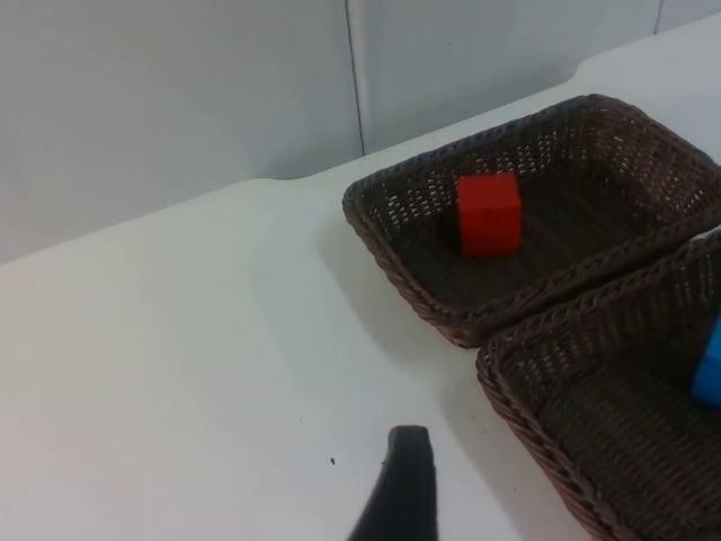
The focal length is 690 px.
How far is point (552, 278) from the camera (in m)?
0.502
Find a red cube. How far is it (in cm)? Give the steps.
Location: (489, 202)
Endpoints: (488, 175), (492, 254)
Size in the image = √((492 − 488)² + (254 − 175)²) = 79 px
Real size ≈ 6.7 cm
Distance from the camera = focal length × real size / size in the image = 690 × 6.7 / 79 = 58.5 cm
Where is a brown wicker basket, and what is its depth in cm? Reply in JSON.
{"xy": [616, 191], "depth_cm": 64.1}
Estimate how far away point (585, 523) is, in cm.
38.9
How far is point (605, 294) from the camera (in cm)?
50.1
